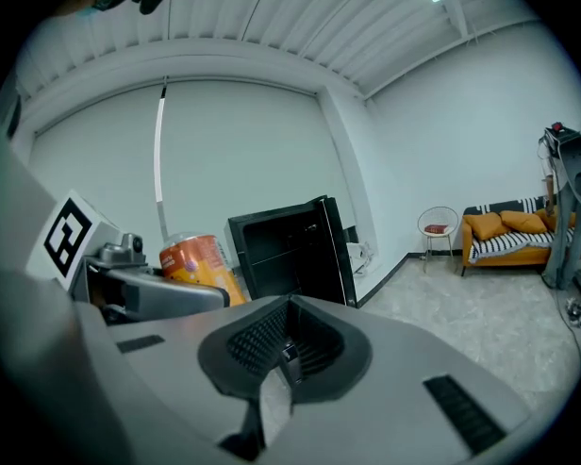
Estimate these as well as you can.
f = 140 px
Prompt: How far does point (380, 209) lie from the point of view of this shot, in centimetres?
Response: approx. 148.9 cm

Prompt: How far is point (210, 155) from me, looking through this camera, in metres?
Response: approx. 0.874 m

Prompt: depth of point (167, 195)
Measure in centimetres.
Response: approx. 74.0 cm

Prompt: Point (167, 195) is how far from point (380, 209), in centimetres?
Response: approx. 199.5 cm

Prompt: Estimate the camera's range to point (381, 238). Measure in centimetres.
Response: approx. 145.5 cm

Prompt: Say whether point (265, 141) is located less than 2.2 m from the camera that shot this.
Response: yes

